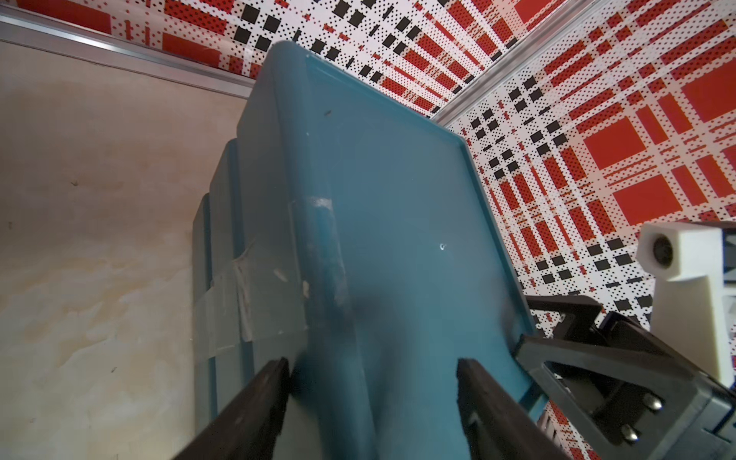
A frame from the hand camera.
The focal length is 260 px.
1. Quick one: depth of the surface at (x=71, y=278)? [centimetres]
20.5
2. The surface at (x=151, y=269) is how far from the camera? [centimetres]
24.0
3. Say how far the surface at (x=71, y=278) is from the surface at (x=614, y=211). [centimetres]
78.7
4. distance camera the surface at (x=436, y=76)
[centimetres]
58.7
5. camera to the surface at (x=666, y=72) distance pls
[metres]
0.450
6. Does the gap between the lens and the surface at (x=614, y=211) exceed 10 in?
yes
